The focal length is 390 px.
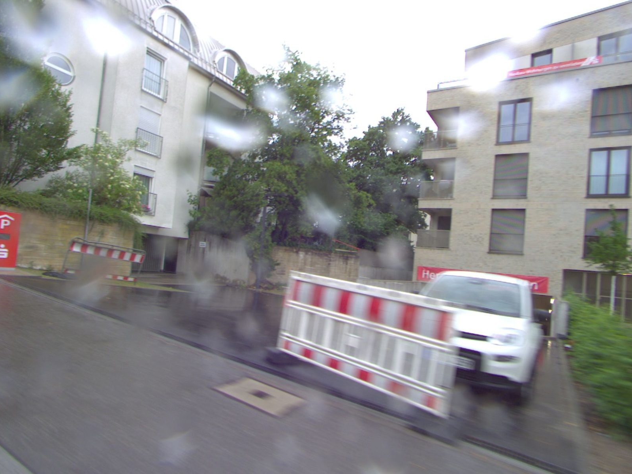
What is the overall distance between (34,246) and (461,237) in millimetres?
19888

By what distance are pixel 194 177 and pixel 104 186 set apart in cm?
819

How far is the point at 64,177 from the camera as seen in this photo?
16280 millimetres

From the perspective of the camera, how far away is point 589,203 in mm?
19557

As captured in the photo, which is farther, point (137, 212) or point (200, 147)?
point (200, 147)

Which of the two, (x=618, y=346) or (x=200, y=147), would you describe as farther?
(x=200, y=147)

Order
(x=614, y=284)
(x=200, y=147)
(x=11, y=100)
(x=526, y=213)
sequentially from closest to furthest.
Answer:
(x=11, y=100) < (x=614, y=284) < (x=526, y=213) < (x=200, y=147)

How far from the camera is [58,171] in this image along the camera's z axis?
1402cm

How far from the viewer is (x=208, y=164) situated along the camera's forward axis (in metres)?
20.7

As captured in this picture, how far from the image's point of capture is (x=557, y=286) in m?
19.8

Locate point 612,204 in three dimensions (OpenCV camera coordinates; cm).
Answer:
(1400, -150, 1911)

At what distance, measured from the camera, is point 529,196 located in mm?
20868

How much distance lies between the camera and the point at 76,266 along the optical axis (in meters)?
12.3

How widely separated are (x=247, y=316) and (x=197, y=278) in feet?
13.8

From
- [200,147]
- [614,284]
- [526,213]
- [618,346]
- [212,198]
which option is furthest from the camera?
[212,198]

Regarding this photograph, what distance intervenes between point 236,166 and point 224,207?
2359mm

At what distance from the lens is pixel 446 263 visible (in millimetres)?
22564

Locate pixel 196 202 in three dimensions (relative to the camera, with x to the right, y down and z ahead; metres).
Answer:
(-6.58, -1.85, 21.21)

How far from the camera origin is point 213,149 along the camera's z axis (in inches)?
810

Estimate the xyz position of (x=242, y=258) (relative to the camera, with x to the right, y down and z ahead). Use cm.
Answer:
(-384, 105, 2009)

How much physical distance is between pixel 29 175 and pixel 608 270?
22.3m

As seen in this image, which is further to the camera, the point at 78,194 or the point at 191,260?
the point at 191,260

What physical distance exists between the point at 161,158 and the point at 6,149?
775 centimetres
